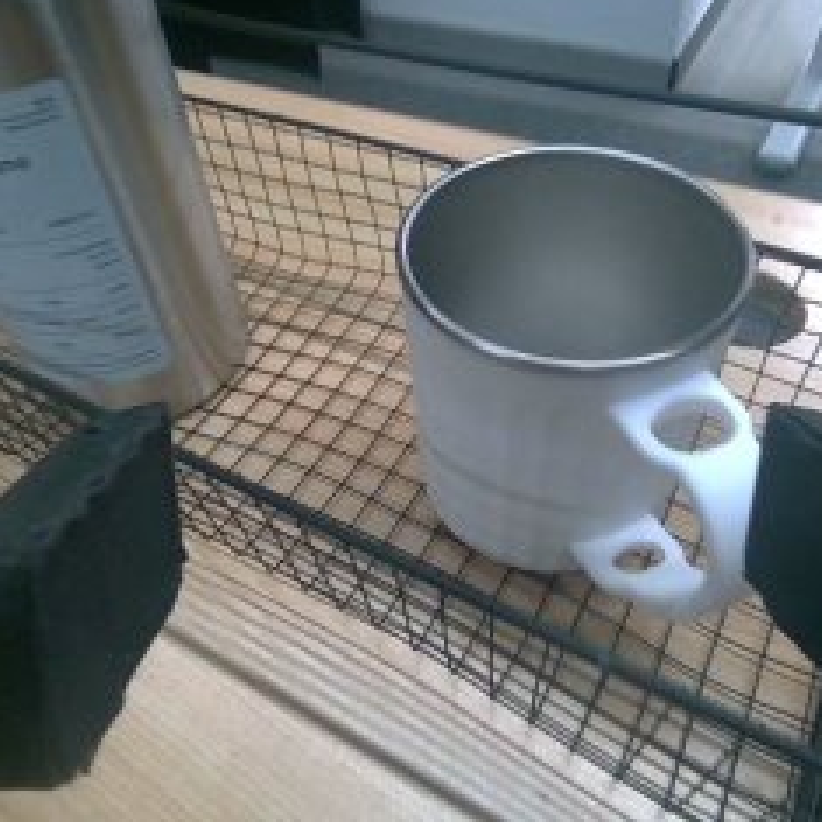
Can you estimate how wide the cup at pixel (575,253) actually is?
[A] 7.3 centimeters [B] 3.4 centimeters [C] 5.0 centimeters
A
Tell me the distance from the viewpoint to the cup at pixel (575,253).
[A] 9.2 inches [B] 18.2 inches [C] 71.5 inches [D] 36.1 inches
A
